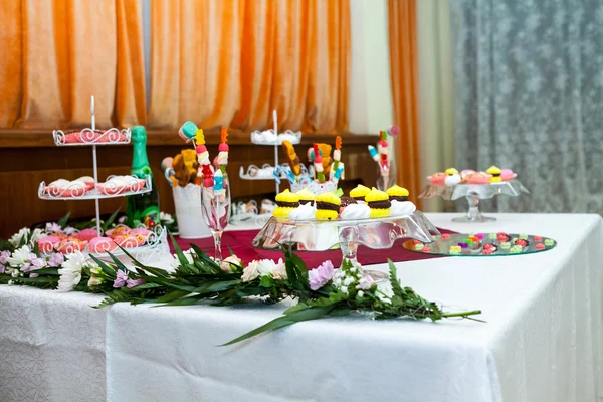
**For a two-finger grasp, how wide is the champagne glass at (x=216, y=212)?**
Just about 0.05 m.

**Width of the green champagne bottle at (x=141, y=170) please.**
I'd estimate 0.07 m.

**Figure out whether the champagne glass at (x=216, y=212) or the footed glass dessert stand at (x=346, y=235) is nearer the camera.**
The footed glass dessert stand is in front.

